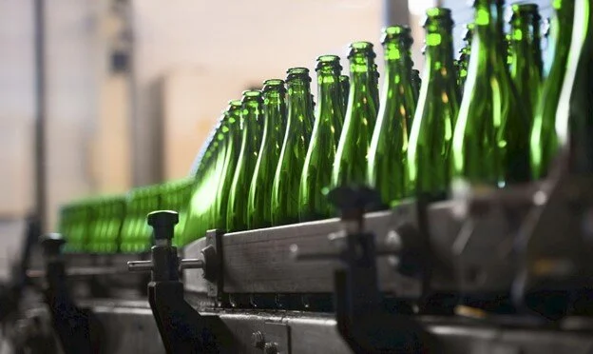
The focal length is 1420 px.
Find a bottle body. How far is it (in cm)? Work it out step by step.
Pixel: (323, 141)
Opposite edges: (312, 219), (334, 55)
Size in the image = sqrt((334 - 312)^2 + (219 - 55)^2) = 165 px
Real size ≈ 25.9 cm
Depth = focal length * real size / size in the image = 1420 * 25.9 / 165 = 222.9 cm
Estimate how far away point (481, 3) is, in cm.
176.5
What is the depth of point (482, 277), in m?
1.550
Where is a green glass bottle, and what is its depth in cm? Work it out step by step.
Pixel: (435, 110)
Opposite edges: (428, 194), (443, 9)
Size in the image = sqrt((443 - 428)^2 + (194 - 9)^2) = 186 px
Real size ≈ 25.1 cm
Depth = focal length * real size / size in the image = 1420 * 25.1 / 186 = 191.6 cm
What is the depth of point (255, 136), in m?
2.466
